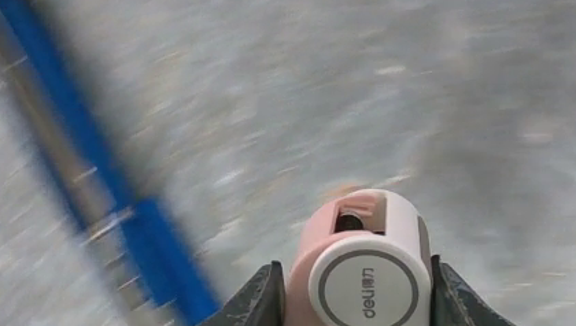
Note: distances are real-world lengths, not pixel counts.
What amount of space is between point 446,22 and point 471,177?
2.27 inches

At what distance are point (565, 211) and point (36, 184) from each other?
248mm

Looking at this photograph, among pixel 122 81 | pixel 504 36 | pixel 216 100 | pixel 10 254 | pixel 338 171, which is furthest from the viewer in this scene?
pixel 10 254

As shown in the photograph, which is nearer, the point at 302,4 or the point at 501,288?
the point at 501,288

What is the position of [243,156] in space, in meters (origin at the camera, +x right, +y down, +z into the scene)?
(-0.018, -0.002, 0.258)

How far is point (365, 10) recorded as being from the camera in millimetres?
229

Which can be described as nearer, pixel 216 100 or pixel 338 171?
pixel 338 171

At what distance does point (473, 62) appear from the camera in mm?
213

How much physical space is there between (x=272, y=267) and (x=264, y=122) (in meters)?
0.12

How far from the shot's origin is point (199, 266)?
272 millimetres

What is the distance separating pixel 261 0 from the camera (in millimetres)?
248

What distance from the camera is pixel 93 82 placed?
0.29 meters

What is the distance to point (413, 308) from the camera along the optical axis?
0.12m

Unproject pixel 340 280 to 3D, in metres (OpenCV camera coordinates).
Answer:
(0.011, 0.024, 0.120)

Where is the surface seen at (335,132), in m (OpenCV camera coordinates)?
(0.020, -0.012, 0.239)

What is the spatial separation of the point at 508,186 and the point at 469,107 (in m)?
0.03

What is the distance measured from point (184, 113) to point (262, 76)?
0.137 ft

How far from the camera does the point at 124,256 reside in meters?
0.27

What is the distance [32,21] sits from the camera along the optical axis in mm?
293

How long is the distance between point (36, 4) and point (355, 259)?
241mm

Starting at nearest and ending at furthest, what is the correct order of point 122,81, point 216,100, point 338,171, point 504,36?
point 504,36
point 338,171
point 216,100
point 122,81

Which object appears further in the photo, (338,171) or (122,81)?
(122,81)

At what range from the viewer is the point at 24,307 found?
0.32m
